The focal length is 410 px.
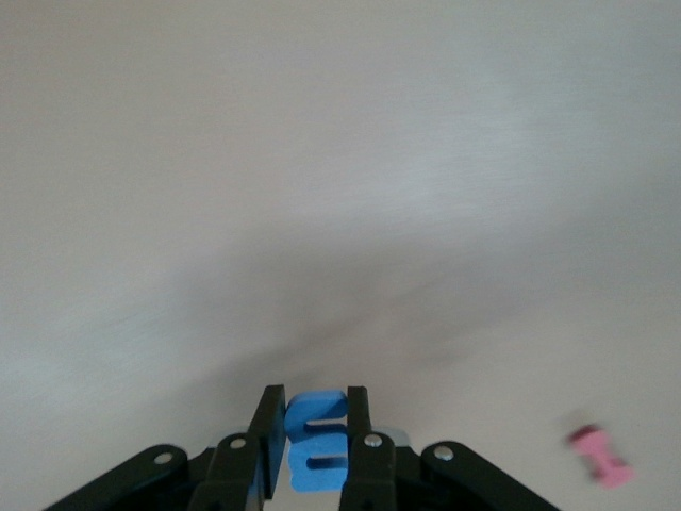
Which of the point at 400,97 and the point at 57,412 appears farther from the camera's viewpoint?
the point at 57,412

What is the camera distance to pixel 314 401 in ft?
0.48

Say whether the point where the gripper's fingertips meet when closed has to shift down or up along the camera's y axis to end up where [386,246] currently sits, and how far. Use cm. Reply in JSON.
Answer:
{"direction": "up", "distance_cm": 6.6}

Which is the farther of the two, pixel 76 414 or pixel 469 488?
pixel 76 414

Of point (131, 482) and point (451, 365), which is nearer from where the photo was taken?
point (131, 482)

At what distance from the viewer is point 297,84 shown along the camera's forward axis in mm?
218

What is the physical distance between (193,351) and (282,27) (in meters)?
0.18

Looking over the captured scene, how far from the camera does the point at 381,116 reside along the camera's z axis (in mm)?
216

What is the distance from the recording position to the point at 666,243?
0.21m

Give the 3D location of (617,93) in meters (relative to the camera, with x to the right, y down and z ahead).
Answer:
(0.139, -0.083, 0.207)

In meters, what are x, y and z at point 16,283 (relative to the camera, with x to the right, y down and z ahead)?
(-0.192, 0.016, 0.240)

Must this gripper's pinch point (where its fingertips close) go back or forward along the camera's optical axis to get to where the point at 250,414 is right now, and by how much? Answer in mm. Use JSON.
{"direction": "forward", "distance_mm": 73}

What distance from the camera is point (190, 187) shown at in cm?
22.7

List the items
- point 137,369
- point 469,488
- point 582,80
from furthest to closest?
point 137,369, point 582,80, point 469,488

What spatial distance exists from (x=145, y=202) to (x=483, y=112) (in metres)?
0.19

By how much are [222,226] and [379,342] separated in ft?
0.35

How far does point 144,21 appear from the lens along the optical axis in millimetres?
221

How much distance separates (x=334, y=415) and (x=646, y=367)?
7.09 inches

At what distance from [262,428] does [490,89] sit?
19.1cm

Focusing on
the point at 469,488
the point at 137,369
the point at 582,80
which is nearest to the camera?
the point at 469,488

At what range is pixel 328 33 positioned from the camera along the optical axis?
0.21 metres

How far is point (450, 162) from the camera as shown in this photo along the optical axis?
0.22 meters

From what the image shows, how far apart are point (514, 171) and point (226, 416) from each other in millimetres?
210

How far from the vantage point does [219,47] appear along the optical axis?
0.22 metres

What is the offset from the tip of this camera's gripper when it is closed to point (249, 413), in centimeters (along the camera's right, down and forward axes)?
(-4.3, 3.0, 7.3)

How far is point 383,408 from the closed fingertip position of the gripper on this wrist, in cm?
7.8

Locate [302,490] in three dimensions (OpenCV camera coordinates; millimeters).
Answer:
(-15, 86, 150)
